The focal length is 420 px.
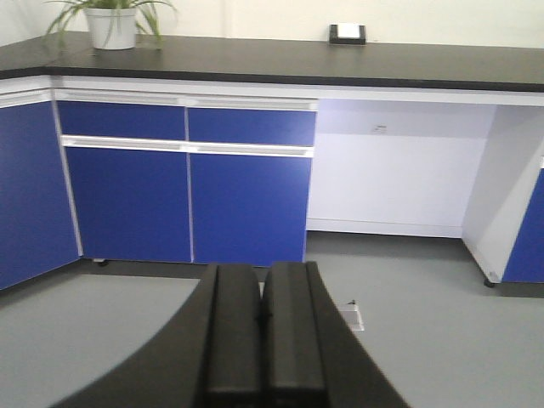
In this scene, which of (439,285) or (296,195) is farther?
(439,285)

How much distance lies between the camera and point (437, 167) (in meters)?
1.68

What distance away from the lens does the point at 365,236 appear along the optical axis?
181.9 cm

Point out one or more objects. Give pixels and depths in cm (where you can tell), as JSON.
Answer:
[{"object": "potted plant", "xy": [110, 21], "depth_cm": 138.1}, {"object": "benchtop", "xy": [382, 66]}]

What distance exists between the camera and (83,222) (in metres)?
1.42

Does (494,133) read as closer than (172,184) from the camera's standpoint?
No

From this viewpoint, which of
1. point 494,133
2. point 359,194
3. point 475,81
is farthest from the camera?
point 359,194

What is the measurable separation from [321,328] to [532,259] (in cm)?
162.2

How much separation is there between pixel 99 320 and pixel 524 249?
54.81 inches

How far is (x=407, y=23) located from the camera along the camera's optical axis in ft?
5.83

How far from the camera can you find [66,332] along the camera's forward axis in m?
1.25

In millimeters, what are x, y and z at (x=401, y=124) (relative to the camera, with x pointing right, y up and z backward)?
(529, 229, -1603)

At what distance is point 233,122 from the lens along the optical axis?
4.117 ft

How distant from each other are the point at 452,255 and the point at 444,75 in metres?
0.82

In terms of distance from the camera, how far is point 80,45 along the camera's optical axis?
4.936ft

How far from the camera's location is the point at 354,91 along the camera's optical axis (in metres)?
1.18

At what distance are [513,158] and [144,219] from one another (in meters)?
1.26

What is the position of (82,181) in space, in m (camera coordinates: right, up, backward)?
(-0.578, 0.010, -1.354)
